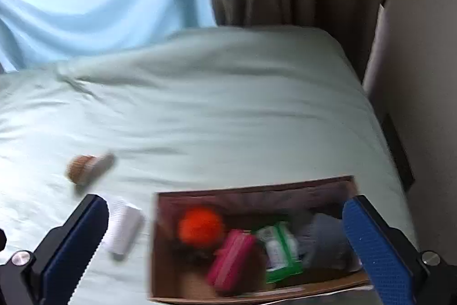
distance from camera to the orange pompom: 40.2 cm
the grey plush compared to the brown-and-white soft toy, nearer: the grey plush
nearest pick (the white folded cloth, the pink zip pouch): the pink zip pouch
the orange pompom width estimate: 7.4 cm
